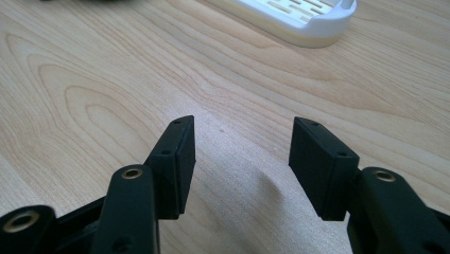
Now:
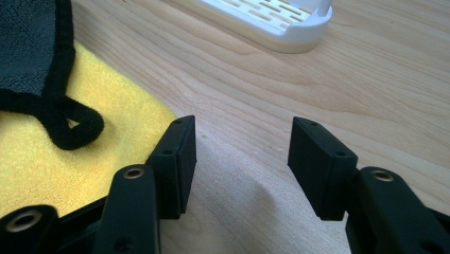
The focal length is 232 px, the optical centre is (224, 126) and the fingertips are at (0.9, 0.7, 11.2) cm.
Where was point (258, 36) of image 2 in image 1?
[277, 29]
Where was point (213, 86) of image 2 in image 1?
[231, 79]
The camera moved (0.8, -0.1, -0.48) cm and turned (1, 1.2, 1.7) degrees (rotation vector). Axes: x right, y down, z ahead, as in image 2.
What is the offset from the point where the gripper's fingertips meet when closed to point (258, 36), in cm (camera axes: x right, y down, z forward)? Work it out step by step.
In image 1: (277, 29)
Lens distortion: small
Without the rotation = (277, 29) rotated by (-1, -1.2, -1.7) degrees = (269, 33)
Shift in x = 269 - 258 = 11 px
Pixels from centre = 269 - 224 = 45 px
Depth = (focal length * move right - pixels from centre * move ahead) / shift = (232 * 0.8 - 45 * (-0.48)) / 11 = (185.6 - (-21.6)) / 11 = 207.2 / 11 = 18.8 cm
Right of the camera = (x - centre x) * depth / focal length = (258 - 224) * 18.8 / 232 = 2.8 cm
Down from the camera = (y - centre y) * depth / focal length = (36 - 126) * 18.8 / 232 = -7.3 cm
Offset = (right, down, depth) - fingertips = (2.8, -7.3, 18.8) - (0.9, 0.7, 11.2) = (1.9, -8.0, 7.6) cm
Between the fingers? no
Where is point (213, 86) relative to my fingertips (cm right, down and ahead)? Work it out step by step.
In image 1: (231, 79)
Lens distortion: small
Without the rotation = (231, 79) rotated by (-1, -1.2, -1.7) degrees = (225, 83)
Shift in x = 225 - 213 = 12 px
Pixels from centre = 225 - 224 = 1 px
Depth = (focal length * move right - pixels from centre * move ahead) / shift = (232 * 0.8 - 1 * (-0.48)) / 12 = (185.6 - (-0.48)) / 12 = 186.08 / 12 = 15.5 cm
Right of the camera = (x - centre x) * depth / focal length = (213 - 224) * 15.5 / 232 = -0.7 cm
Down from the camera = (y - centre y) * depth / focal length = (86 - 126) * 15.5 / 232 = -2.7 cm
Offset = (right, down, depth) - fingertips = (-0.7, -2.7, 15.5) - (0.9, 0.7, 11.2) = (-1.6, -3.4, 4.3) cm
Between the fingers? no
